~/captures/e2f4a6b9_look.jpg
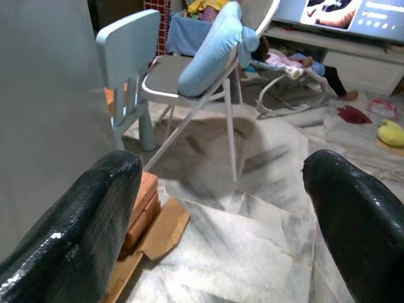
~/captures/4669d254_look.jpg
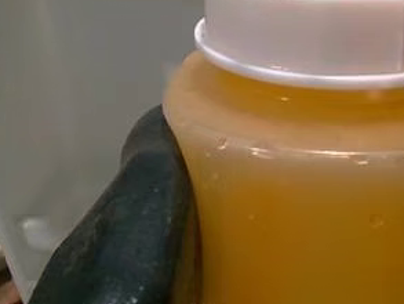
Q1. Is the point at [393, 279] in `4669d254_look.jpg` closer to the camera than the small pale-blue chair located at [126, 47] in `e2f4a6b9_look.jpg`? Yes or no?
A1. Yes.

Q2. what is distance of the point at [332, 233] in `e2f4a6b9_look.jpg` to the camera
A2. Around 8.5 cm.

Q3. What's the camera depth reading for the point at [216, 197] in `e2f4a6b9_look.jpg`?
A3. Around 109.7 cm.

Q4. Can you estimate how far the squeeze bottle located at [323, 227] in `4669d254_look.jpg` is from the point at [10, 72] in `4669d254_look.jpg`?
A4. Around 36.2 cm.

